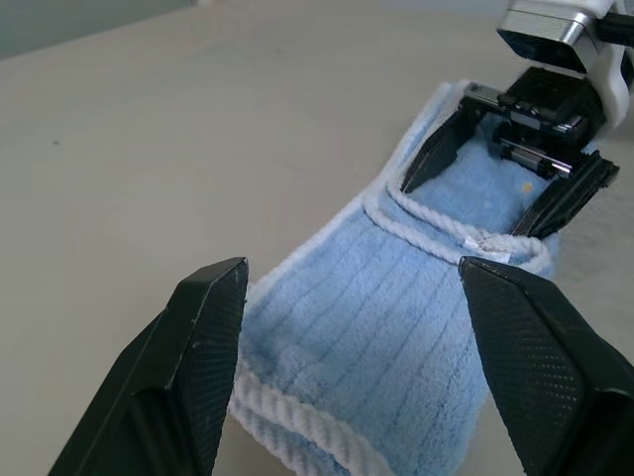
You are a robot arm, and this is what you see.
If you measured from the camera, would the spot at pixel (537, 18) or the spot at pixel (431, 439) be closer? The spot at pixel (431, 439) is closer.
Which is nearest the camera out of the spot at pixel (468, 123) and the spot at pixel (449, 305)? The spot at pixel (449, 305).
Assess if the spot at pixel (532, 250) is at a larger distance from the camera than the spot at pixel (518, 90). No
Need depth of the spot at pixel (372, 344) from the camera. Approximately 16.3 centimetres.
